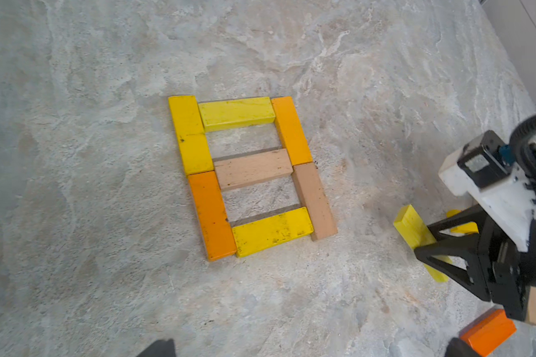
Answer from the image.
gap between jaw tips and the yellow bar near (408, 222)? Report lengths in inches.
10.5
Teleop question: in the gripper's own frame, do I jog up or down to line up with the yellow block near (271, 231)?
down
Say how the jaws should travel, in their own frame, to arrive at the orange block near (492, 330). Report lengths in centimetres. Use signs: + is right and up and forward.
24.1, -23.3, 18.6
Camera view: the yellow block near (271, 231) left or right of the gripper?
left
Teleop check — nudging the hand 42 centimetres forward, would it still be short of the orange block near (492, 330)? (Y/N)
N
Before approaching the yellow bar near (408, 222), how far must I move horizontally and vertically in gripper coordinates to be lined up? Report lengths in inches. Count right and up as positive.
4.7, -3.8
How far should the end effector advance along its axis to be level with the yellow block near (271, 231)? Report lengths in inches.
7.5
